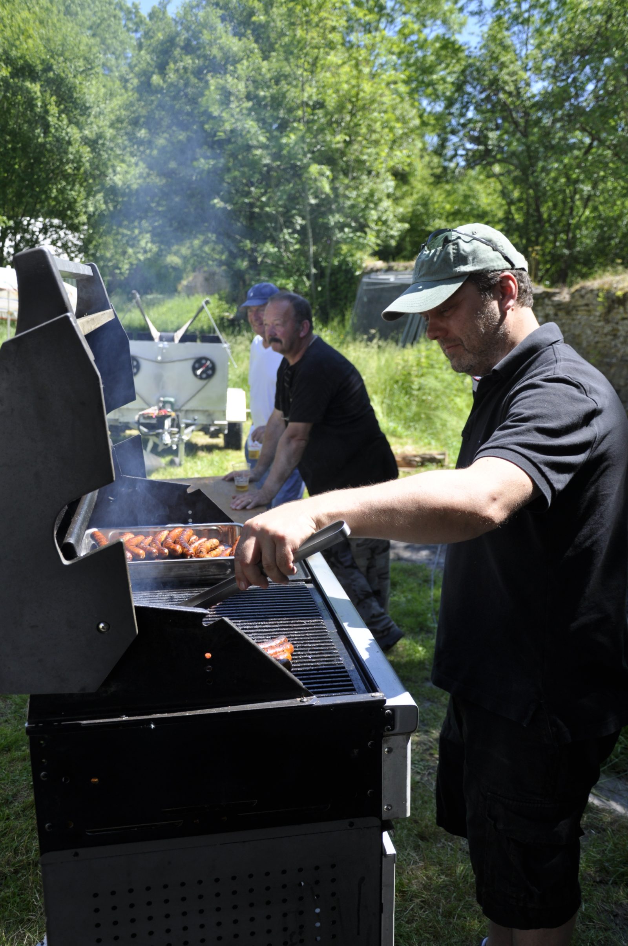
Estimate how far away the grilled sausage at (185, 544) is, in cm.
244.5
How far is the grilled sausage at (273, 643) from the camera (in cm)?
172.3
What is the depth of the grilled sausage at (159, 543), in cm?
244.1
